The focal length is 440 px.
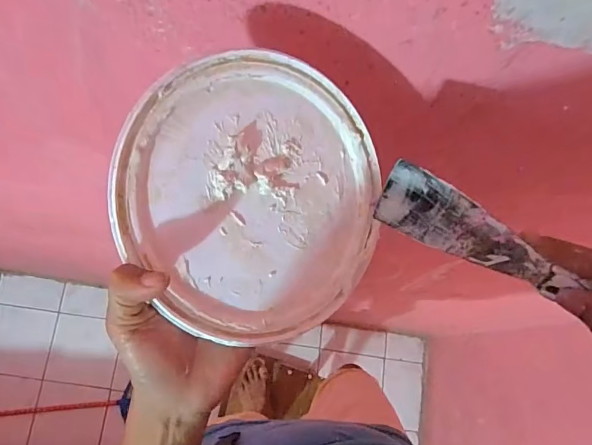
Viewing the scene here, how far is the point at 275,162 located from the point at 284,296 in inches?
3.43

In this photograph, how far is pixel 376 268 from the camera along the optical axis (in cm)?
147.4

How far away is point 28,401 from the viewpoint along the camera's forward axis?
2091 millimetres

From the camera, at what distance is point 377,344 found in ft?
6.832

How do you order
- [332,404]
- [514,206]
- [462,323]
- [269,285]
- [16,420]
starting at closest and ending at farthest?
[269,285], [332,404], [514,206], [462,323], [16,420]

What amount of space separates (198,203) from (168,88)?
0.218 ft

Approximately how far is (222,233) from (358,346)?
1931mm

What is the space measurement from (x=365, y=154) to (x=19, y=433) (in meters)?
2.271

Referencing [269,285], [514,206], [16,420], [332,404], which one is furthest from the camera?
[16,420]

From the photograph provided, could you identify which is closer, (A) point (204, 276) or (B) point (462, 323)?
(A) point (204, 276)

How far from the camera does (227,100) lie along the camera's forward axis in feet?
0.879

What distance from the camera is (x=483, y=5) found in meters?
0.300

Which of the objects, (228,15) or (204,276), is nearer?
(204,276)

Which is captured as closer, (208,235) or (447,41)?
(208,235)

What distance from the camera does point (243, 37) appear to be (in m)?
0.351

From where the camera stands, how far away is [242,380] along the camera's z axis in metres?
1.245

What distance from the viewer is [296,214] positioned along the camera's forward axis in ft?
0.957

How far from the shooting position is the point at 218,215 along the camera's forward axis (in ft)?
0.873

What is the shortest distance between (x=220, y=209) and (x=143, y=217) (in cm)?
4.6

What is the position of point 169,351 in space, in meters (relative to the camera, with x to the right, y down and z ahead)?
(-0.075, 0.076, 0.248)

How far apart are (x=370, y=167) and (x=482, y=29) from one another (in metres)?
0.118

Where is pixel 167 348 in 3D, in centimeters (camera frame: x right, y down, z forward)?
(-7.5, 7.4, 24.7)

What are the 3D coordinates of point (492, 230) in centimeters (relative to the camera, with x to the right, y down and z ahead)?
(11.7, 0.6, 27.3)
